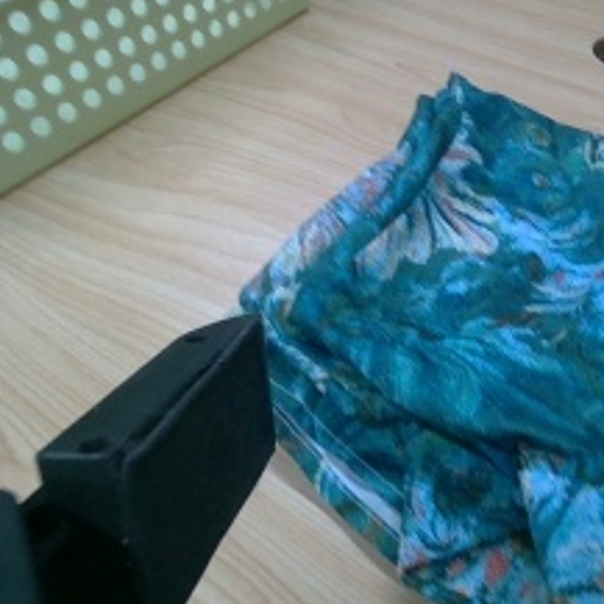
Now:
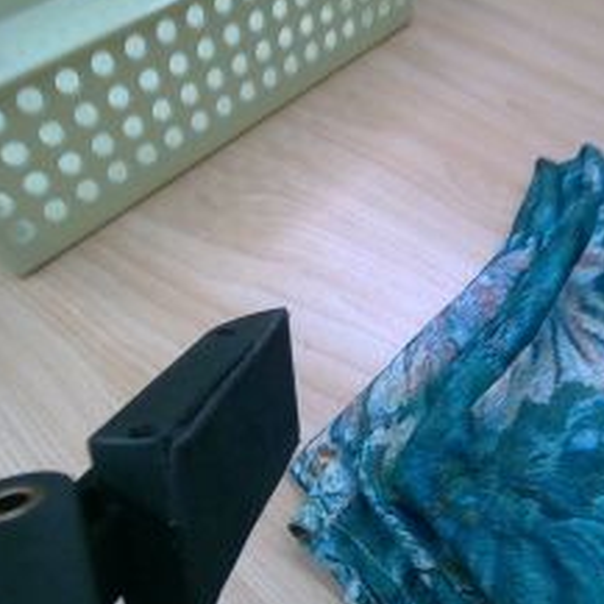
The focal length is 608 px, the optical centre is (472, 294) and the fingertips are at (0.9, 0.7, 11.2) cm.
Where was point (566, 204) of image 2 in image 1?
[436, 118]
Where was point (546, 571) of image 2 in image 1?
[422, 374]
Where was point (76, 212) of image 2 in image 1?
[4, 162]
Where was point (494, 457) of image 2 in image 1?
[377, 298]
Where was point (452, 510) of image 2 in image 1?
[338, 328]
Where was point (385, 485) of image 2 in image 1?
[285, 324]
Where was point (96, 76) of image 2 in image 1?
[15, 33]
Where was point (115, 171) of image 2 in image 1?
[38, 125]
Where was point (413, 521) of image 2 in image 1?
[310, 347]
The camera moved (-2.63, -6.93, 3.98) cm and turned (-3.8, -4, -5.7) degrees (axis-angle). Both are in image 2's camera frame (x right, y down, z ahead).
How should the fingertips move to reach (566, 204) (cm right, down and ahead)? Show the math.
Same point in image 1: (436, 118)
Lens distortion: small
With the camera's turn undone = (436, 118) rotated by (3.8, 4, 5.7) degrees = (498, 73)
Shift in y = 73 - 204 = -131 px
Pixels from centre = 73 - 294 = -221 px
Depth = (focal length · move down - pixels from centre · move ahead) / shift = (608 · (-6.93) - (-221) · 3.98) / (-131) = (-4213.44 - (-879.58)) / (-131) = -3333.86 / (-131) = 25.4 cm
Right of the camera = (x - centre x) · depth / focal length = (566 - 472) · 25.4 / 608 = 3.9 cm
Down from the camera = (y - centre y) · depth / focal length = (204 - 294) · 25.4 / 608 = -3.8 cm
Offset = (right, down, depth) - fingertips = (3.9, -3.8, 25.4) - (0.9, 0.7, 11.2) = (3.0, -4.5, 14.2) cm
Is that point where the fingertips would close? no
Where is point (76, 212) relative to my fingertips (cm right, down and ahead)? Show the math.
Same point in image 1: (4, 162)
Lens distortion: small
With the camera's turn undone = (4, 162) rotated by (3.8, 4, 5.7) degrees = (77, 84)
Shift in y = 84 - 212 = -128 px
Pixels from centre = 84 - 294 = -210 px
Depth = (focal length · move down - pixels from centre · move ahead) / shift = (608 · (-6.93) - (-210) · 3.98) / (-128) = (-4213.44 - (-835.8)) / (-128) = -3377.64 / (-128) = 26.4 cm
Right of the camera ≈ -17.4 cm
Down from the camera ≈ -3.6 cm
Offset = (right, down, depth) - fingertips = (-17.4, -3.6, 26.4) - (0.9, 0.7, 11.2) = (-18.3, -4.3, 15.2) cm
Is that point where the fingertips would close? no
